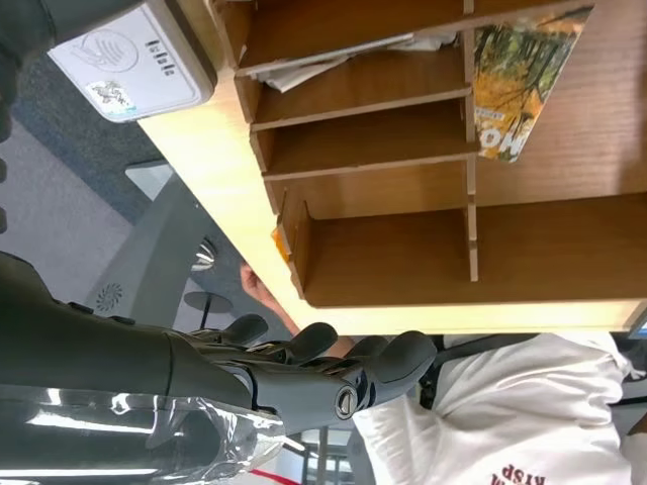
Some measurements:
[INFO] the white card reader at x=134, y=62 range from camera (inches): 9.8
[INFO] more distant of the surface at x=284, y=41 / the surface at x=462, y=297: surface at x=462, y=297
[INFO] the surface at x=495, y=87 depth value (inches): 8.7
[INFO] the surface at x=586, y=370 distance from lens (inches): 30.6
